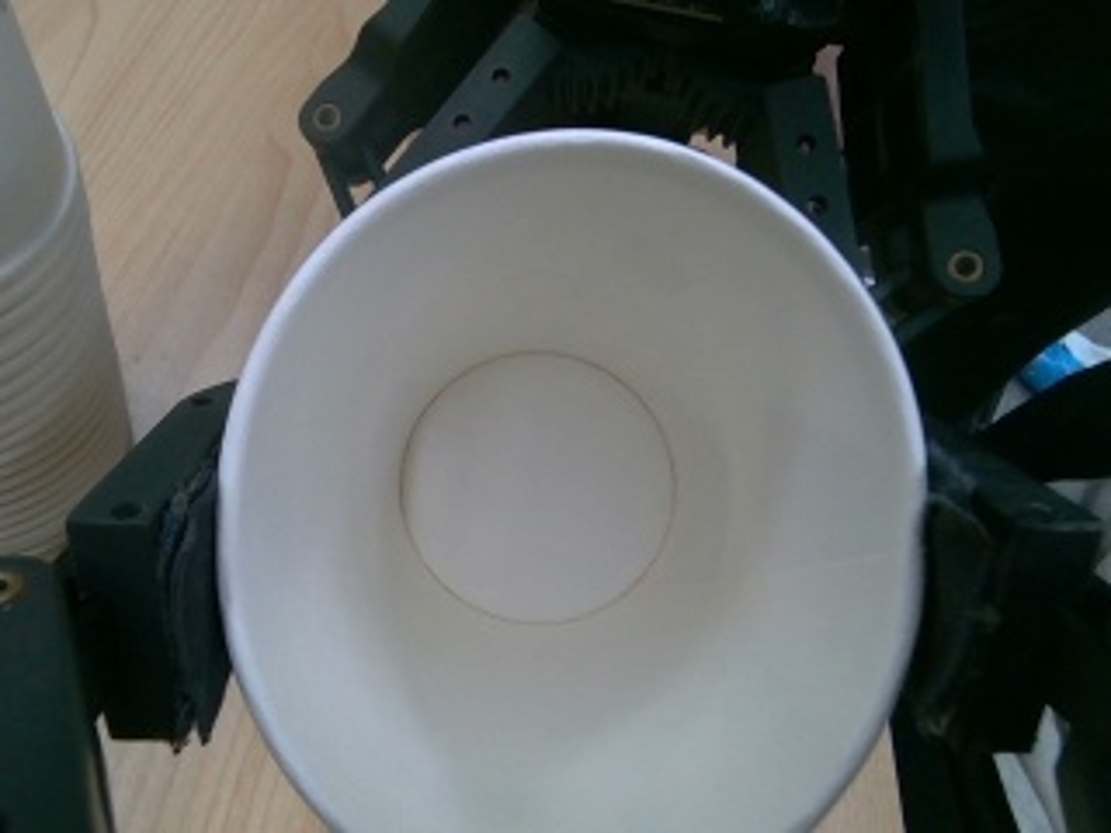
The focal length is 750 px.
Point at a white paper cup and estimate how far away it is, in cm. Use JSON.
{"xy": [574, 463], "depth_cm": 11.0}
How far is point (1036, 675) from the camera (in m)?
0.07
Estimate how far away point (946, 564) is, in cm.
7.3
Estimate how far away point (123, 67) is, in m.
0.31
